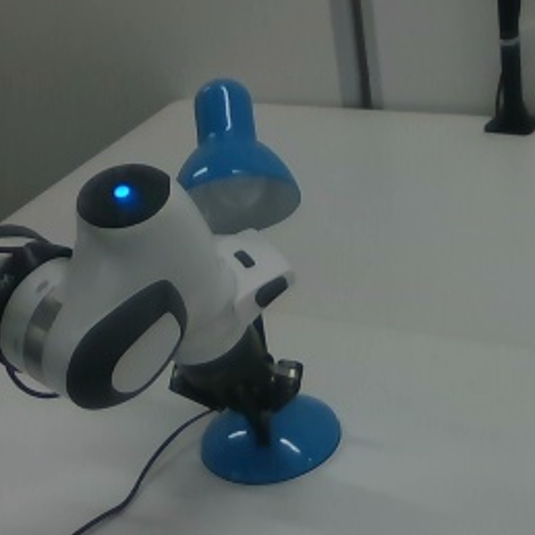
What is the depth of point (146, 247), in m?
0.91
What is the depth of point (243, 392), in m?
1.12
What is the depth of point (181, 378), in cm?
115.0
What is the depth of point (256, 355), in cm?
108.8
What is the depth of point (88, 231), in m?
0.91
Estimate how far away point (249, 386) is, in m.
1.12
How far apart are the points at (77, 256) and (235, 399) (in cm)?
28.3
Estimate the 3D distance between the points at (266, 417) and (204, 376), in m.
0.14
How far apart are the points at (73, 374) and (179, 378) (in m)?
0.25
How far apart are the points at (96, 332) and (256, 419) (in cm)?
31.0
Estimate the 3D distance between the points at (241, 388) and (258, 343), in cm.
5.1
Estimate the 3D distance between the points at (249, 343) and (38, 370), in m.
0.21
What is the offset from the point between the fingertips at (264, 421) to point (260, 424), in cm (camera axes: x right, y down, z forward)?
-0.3, 0.1, -2.1
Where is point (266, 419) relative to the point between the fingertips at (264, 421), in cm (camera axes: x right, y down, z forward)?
0.3, -0.3, -2.1
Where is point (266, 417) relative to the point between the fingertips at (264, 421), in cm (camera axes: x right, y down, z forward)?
0.3, -0.5, -2.5
